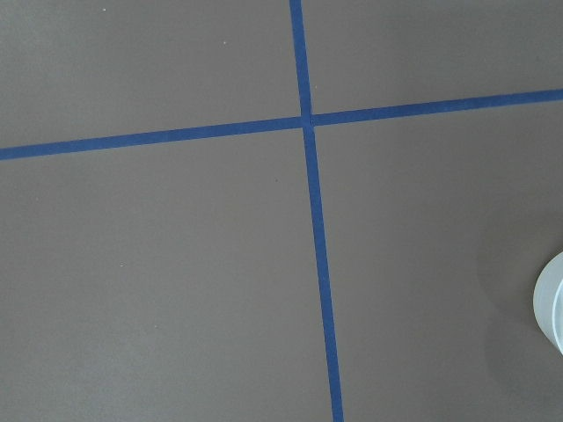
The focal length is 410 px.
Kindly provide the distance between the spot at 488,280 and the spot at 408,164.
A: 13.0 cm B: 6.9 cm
A: 13.0 cm
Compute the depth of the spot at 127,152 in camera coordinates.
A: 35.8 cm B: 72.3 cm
A: 35.8 cm
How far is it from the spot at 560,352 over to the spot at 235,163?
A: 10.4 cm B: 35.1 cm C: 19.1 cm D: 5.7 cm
B: 35.1 cm
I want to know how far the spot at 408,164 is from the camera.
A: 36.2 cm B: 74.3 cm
A: 36.2 cm
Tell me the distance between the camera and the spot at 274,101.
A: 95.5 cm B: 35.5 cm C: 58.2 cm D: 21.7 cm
B: 35.5 cm
